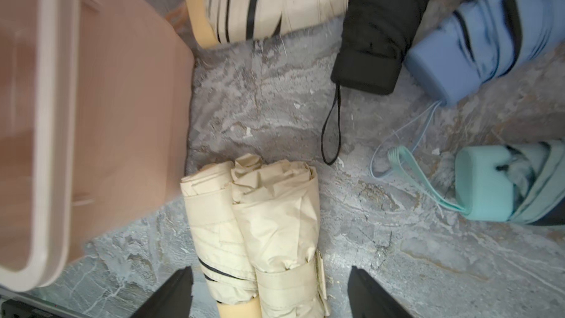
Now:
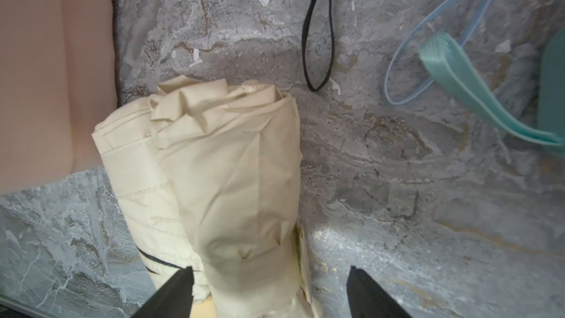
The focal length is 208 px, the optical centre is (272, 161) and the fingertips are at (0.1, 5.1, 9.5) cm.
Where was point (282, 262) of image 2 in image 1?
[308, 273]
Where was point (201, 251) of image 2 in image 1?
[262, 265]
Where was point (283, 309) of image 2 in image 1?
[308, 304]
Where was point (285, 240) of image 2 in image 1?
[311, 259]
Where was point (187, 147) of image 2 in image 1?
[261, 204]
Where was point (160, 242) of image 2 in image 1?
[221, 258]
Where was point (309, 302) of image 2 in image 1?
[323, 302]
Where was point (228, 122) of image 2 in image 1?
[285, 191]
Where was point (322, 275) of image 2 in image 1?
[329, 286]
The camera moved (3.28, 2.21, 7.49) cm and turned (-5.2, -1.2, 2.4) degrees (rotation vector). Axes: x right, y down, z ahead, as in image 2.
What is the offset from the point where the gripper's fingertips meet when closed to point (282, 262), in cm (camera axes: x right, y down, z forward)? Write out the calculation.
In image 1: (308, 273)
Lens distortion: small
Without the rotation = (308, 273) rotated by (5.2, 1.2, -2.4) degrees = (315, 249)
Shift in x = 315 - 282 = 33 px
Pixels from centre = 315 - 272 = 43 px
Depth = (focal length · move right - pixels from centre · move ahead) / shift = (208 · 3.28 - 43 · 7.49) / 33 = (682.24 - 322.07) / 33 = 360.17 / 33 = 10.9 cm
Right of the camera ≈ 0.5 cm
Down from the camera ≈ 4.9 cm
Offset = (right, down, depth) - fingertips = (0.5, 4.9, 10.9) - (0.1, 5.1, 9.5) = (0.4, -0.2, 1.4) cm
Would closing now pinch that exact spot? maybe
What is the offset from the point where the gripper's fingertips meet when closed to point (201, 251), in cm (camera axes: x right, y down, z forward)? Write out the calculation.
In image 1: (262, 265)
Lens distortion: small
Without the rotation = (262, 265) rotated by (5.2, 1.2, -2.4) degrees = (270, 243)
Shift in x = 270 - 201 = 69 px
Pixels from centre = 270 - 272 = -2 px
Depth = (focal length · move right - pixels from centre · move ahead) / shift = (208 · 3.28 - (-2) · 7.49) / 69 = (682.24 - (-14.98)) / 69 = 697.22 / 69 = 10.1 cm
Right of the camera ≈ -3.4 cm
Down from the camera ≈ 4.1 cm
Offset = (right, down, depth) - fingertips = (-3.4, 4.1, 10.1) - (0.1, 5.1, 9.5) = (-3.5, -1.0, 0.6) cm
Would closing now pinch that exact spot? maybe
